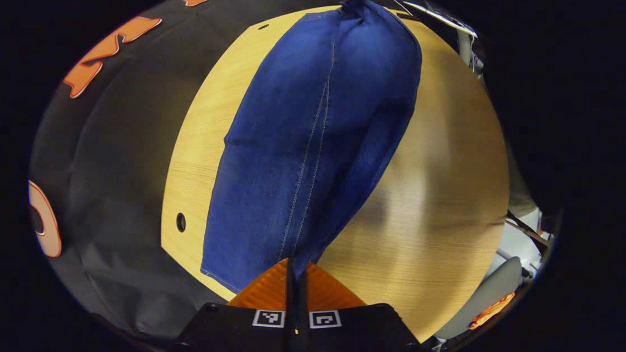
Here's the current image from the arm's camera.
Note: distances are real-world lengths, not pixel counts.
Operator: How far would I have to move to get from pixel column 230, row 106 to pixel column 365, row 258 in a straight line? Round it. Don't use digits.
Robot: sixteen inches
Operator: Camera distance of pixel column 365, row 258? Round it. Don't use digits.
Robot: seven inches
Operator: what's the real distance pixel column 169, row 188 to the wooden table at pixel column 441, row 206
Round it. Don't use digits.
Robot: twenty-three inches
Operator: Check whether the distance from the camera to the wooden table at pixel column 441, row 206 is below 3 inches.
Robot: no
